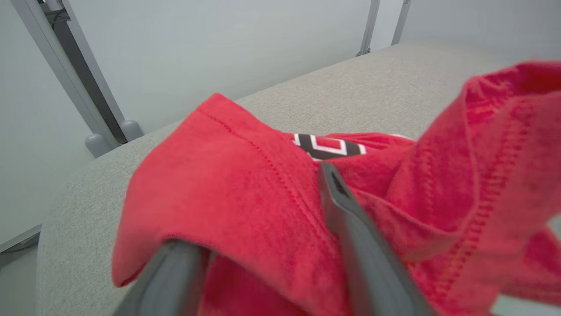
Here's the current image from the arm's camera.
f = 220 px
In terms of distance to the camera, which is greater: the spot at pixel <93, 231> or the spot at pixel <321, 44>? Reply in plain English. -> The spot at pixel <321, 44> is further away.
Where along the depth axis is the spot at pixel <124, 85>, counting from the camera? Reply in plain English. -> Somewhere near 48.2 cm.
I need to know which is nearer the camera, the spot at pixel <163, 49> or the spot at pixel <289, 67>. Reply in plain English. -> The spot at pixel <163, 49> is closer.
What distance is the spot at pixel <86, 123> from the camera at? Reply in plain English. -> Around 46.4 cm.
Based on this photo, what's the distance between the spot at pixel <163, 49> and the spot at pixel <86, 123>? Reply in plain English. -> 24.2 cm or so.
Tell me how far into the scene the spot at pixel <312, 59> sits, measured from the camera. Reply in plain English. -> Roughly 85.0 cm.
How far apart, point to point, are the spot at pixel <321, 44> and the spot at pixel <289, 67>? Reply in plain English. -> Somewhere around 17.4 cm.
In three-dimensional space, how far apart are the spot at pixel <312, 59> and the spot at pixel <93, 231>? Reply in plain English. -> About 85.8 cm.
